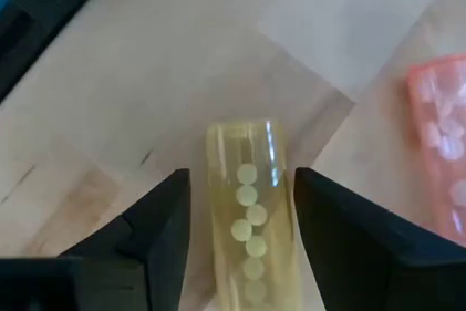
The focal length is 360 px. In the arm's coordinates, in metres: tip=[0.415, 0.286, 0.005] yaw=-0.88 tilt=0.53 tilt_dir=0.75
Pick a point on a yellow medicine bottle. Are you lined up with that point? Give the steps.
Yellow medicine bottle: pixel (246, 211)
Going straight down, the gripper lands at: (248, 182)
Gap right in the picture ~ -0.001 m
Gap up in the picture ~ -0.009 m
Picture right, in the arm's axes = (cos(yaw), sin(yaw)) = (cos(-0.88), sin(-0.88)) = (0.637, -0.771)
Picture up, in the arm's axes = (-sin(yaw), cos(yaw)) = (0.771, 0.637)
Move = gap right * picture right + gap up * picture up = -0.001 * (0.637, -0.771) + (-0.009) * (0.771, 0.637) = (-0.008, -0.005) m
Goal = tip + move = (0.415, 0.286) + (-0.008, -0.005) = (0.407, 0.281) m
Length of the move = sqrt((-0.008)**2 + (-0.005)**2) = 0.009 m
Lined up (within 0.02 m)? 0.009 < 0.02, so yes
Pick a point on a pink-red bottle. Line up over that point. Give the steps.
Pink-red bottle: pixel (456, 155)
Going straight down, the gripper lands at: (248, 182)
Gap right in the picture ~ 0.067 m
Gap up in the picture ~ 0.008 m
Picture right, in the arm's axes = (cos(yaw), sin(yaw)) = (cos(-0.88), sin(-0.88)) = (0.637, -0.771)
Picture up, in the arm's axes = (-sin(yaw), cos(yaw)) = (0.771, 0.637)
Move = gap right * picture right + gap up * picture up = 0.067 * (0.637, -0.771) + 0.008 * (0.771, 0.637) = (0.049, -0.047) m
Goal = tip + move = (0.415, 0.286) + (0.049, -0.047) = (0.464, 0.239) m
Length of the move = sqrt(0.049**2 + (-0.047)**2) = 0.068 m
Already lined up (within 0.02 m)? 0.068 >= 0.02, so no
